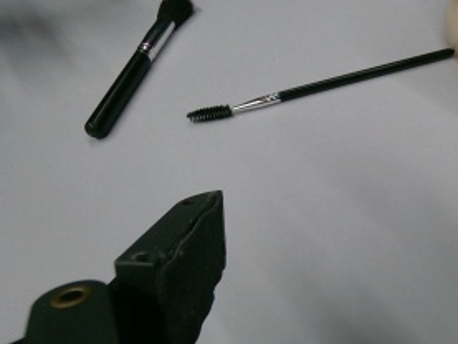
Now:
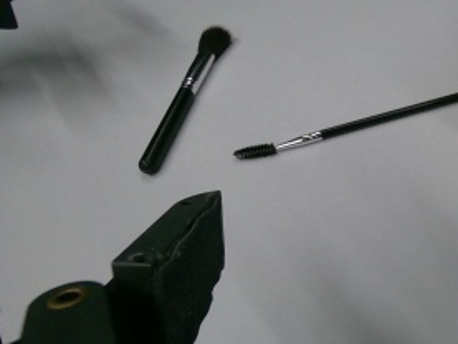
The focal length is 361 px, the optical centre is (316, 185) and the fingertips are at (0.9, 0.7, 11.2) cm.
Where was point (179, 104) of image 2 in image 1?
[133, 69]
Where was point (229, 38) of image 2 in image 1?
[190, 7]
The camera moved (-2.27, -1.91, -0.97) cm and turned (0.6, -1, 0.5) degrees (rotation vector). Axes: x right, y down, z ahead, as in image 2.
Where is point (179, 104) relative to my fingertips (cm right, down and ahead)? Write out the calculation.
Same point in image 1: (133, 69)
Lens distortion: small
With the camera's turn undone = (133, 69) rotated by (-0.6, 1, -0.5) degrees = (140, 76)
Disparity in x = 140 - 179 = -39 px
Pixels from centre = 140 - 316 = -176 px
Depth = (focal length * move right - pixels from centre * move ahead) / disparity = (361 * (-2.27) - (-176) * (-0.97)) / (-39) = (-819.47 - 170.72) / (-39) = -990.19 / (-39) = 25.4 cm
Right of the camera = (x - centre x) * depth / focal length = (179 - 316) * 25.4 / 361 = -9.6 cm
Down from the camera = (y - centre y) * depth / focal length = (104 - 185) * 25.4 / 361 = -5.7 cm
Offset = (right, down, depth) - fingertips = (-9.6, -5.7, 25.4) - (0.9, 0.7, 11.2) = (-10.5, -6.4, 14.2) cm
Between the fingers? no
